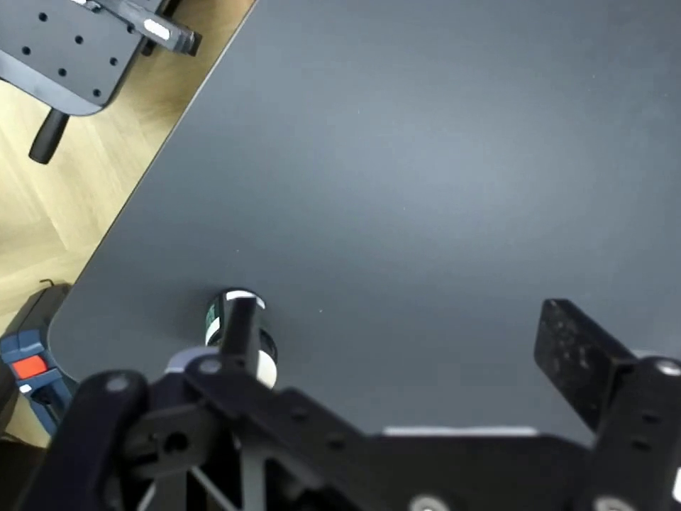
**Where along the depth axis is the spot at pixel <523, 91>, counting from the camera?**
About 53.6 centimeters

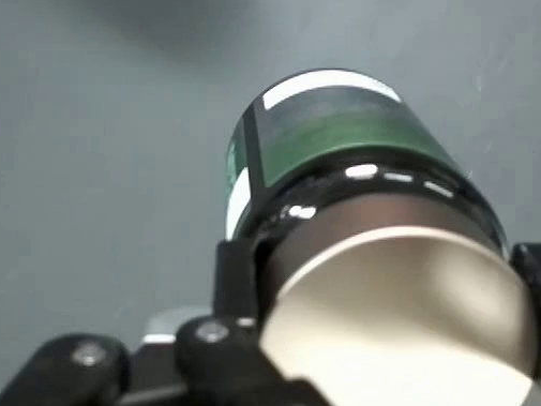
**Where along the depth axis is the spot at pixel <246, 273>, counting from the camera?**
About 14.6 centimeters

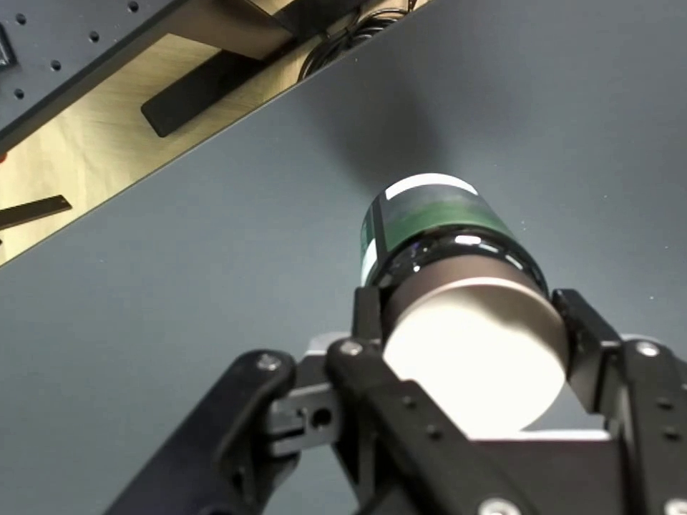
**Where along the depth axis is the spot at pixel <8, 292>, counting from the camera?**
About 38.4 centimeters

